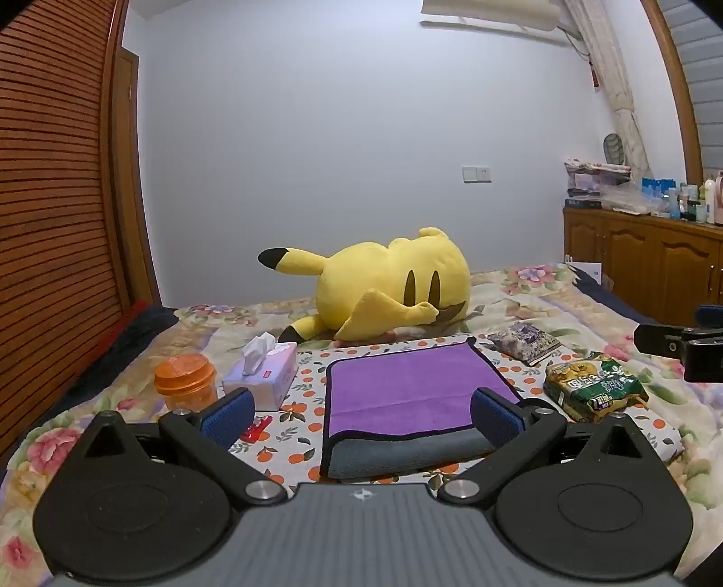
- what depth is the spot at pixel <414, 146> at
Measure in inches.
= 65.9
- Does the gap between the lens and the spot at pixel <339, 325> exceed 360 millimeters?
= yep
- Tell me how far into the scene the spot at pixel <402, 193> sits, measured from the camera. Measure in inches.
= 69.0
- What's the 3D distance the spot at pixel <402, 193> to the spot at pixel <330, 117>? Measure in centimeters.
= 59.3
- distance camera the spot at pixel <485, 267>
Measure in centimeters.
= 189.2
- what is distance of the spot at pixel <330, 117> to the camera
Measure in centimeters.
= 160.4
